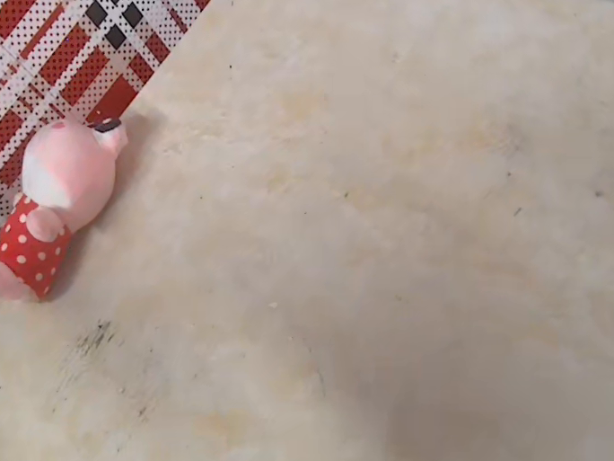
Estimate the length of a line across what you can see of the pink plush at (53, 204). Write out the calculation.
True size ~ 17.2 cm
Edge pixels: (12, 299), (87, 127)
Size in the image = sqrt((87 - 12)**2 + (299 - 127)**2) = 188 px
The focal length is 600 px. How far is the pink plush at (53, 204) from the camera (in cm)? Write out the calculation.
Distance = focal length * true size / size in the image = 600 * 17.2 / 188 = 54.9 cm
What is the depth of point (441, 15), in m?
0.514
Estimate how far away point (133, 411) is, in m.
0.514
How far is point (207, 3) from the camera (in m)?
0.757
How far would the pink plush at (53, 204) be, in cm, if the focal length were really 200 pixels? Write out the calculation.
Distance = focal length * true size / size in the image = 200 * 17.2 / 188 = 18.3 cm
